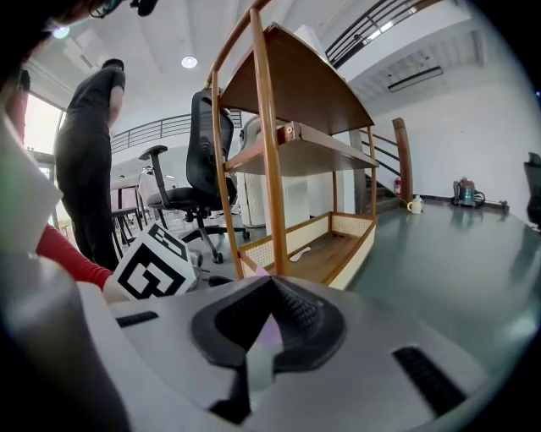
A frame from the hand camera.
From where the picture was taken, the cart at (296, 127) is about 0.14 metres away.
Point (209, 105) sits 0.59 metres from the camera.
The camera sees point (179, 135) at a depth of 3.41 metres.
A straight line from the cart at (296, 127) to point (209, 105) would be 0.82 metres long.
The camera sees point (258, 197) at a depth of 1.24 metres.
